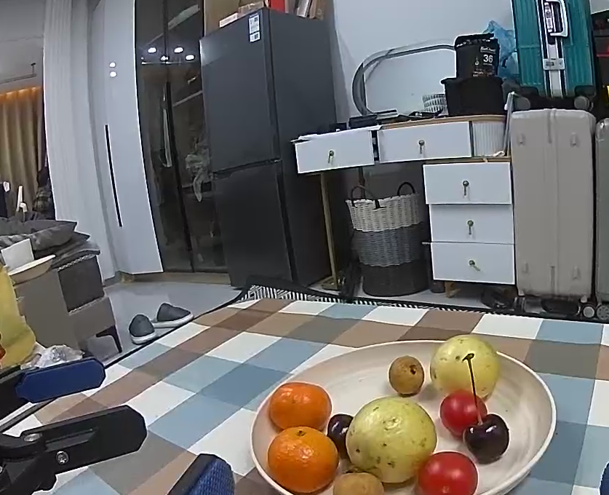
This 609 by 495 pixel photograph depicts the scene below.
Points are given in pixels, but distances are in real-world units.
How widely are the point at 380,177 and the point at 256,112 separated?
808 mm

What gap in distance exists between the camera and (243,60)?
2447mm

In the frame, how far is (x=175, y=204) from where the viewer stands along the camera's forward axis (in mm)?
3387

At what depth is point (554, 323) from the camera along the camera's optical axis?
46.6cm

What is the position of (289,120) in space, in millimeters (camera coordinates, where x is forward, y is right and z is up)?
(2486, -112, 723)

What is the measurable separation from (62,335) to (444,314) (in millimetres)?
1508

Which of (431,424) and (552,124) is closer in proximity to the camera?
(431,424)

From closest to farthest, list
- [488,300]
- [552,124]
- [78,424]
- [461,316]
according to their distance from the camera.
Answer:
[78,424], [461,316], [552,124], [488,300]

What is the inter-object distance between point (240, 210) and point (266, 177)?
30.9 cm

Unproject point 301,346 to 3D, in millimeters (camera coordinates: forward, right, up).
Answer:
(546, -5, -122)

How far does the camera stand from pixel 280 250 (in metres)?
2.594

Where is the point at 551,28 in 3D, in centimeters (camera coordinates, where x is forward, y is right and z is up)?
(150.5, 93.4, 98.0)

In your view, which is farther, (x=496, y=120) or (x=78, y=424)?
(x=496, y=120)

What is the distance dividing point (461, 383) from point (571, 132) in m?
1.616

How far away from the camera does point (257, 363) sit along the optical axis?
520mm

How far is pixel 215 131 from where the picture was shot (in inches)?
106.89

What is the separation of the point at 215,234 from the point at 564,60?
8.035ft

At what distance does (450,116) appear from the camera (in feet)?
6.373

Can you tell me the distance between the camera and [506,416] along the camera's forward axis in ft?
1.019

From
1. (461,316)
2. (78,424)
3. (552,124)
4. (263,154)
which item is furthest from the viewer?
(263,154)

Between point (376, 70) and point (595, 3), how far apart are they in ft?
4.292

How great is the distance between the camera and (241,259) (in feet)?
9.311

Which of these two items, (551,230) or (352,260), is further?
(352,260)
